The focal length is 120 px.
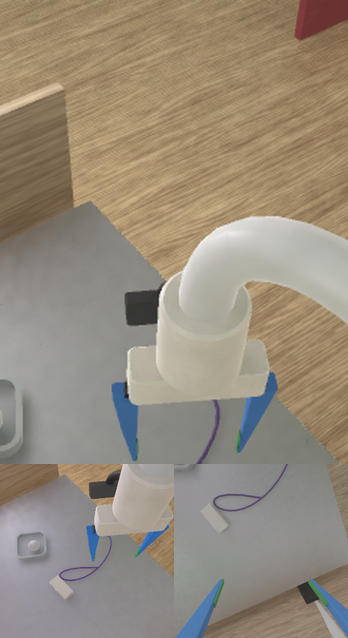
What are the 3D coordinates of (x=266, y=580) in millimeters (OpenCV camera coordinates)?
(21, 117, 471)

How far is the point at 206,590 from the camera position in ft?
1.554

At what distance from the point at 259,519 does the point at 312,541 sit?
0.202 metres

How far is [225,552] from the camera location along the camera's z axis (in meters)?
0.420

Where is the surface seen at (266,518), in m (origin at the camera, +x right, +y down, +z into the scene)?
(0.016, -0.105, 0.386)

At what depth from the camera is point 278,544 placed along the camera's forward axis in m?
0.421

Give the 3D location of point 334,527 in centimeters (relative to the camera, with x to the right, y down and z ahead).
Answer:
(24.6, -7.8, 41.0)

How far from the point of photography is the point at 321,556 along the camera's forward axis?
1.461 feet

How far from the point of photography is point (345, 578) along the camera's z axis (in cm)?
51.7

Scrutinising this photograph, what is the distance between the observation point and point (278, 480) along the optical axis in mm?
346

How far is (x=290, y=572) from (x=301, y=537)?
0.461 ft

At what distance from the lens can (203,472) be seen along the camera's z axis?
331 mm

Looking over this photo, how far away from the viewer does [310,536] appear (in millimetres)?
417

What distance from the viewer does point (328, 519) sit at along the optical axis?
0.398 m

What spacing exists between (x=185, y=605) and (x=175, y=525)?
346mm

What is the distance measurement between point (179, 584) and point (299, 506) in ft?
1.738
